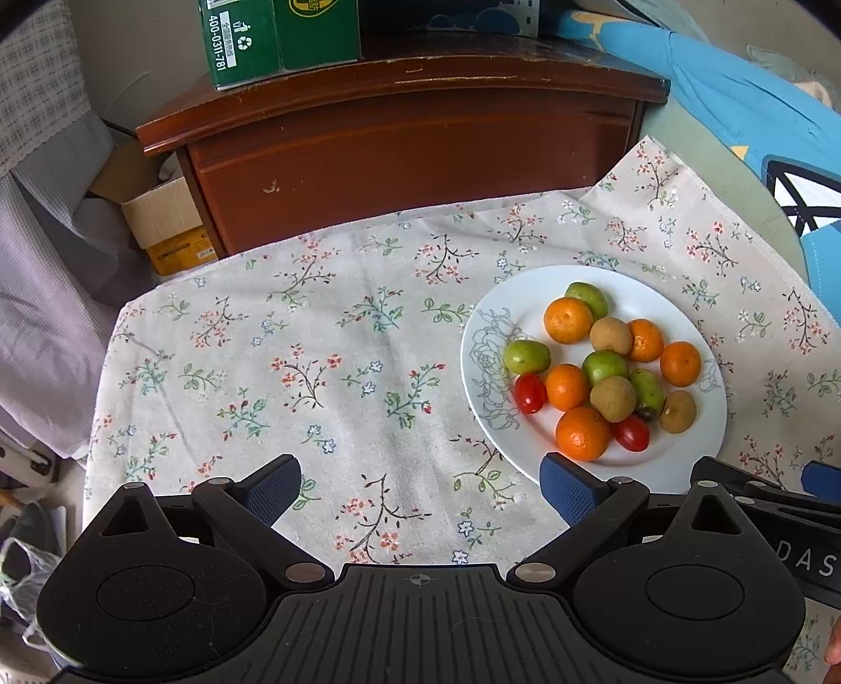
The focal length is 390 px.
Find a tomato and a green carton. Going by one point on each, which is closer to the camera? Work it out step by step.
Tomato: pixel (530, 393), depth ~ 23.6 cm
Green carton: pixel (276, 51), depth ~ 20.1 cm
Comparison: 20.1 < 23.6
Closer to the camera: green carton
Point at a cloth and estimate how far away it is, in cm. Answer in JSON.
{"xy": [316, 348], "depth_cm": 28.6}
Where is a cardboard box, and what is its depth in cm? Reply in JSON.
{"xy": [164, 222], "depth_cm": 39.3}
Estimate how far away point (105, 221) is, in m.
0.35
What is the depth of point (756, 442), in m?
0.22
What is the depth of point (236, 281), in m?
0.33
